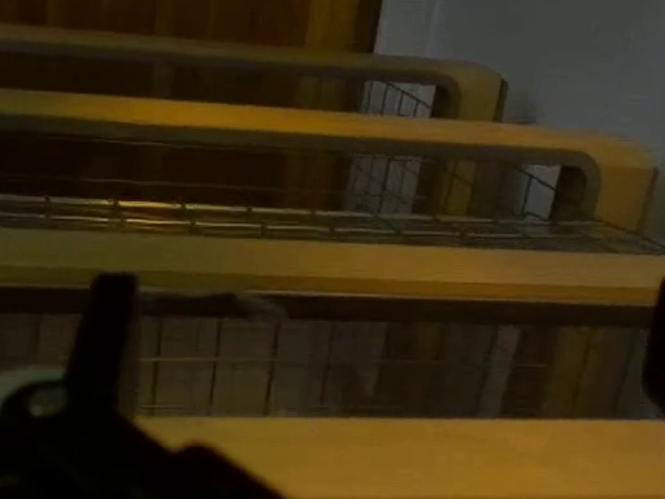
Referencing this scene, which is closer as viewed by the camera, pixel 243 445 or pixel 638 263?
pixel 243 445

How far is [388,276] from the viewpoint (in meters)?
0.356

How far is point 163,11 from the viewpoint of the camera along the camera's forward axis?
1.252m

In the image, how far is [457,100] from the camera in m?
0.854

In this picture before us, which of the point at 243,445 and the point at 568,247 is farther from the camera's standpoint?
the point at 568,247

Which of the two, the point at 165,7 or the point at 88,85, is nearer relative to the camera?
the point at 88,85

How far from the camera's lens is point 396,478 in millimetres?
242

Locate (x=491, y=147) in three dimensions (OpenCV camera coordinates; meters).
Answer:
(0.090, -0.059, 0.565)

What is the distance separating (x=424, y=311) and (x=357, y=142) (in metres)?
0.200

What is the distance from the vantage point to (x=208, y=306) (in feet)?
1.093

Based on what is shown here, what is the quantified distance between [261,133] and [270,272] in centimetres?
19.5

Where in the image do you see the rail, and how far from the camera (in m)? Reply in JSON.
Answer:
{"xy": [360, 257], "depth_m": 0.366}

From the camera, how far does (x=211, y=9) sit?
1271mm

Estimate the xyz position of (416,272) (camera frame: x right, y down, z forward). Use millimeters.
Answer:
(30, 8, 363)

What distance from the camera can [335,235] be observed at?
460mm

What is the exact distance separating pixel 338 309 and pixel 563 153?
0.950 ft

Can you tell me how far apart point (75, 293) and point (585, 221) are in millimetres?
382

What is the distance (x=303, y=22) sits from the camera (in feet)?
4.319
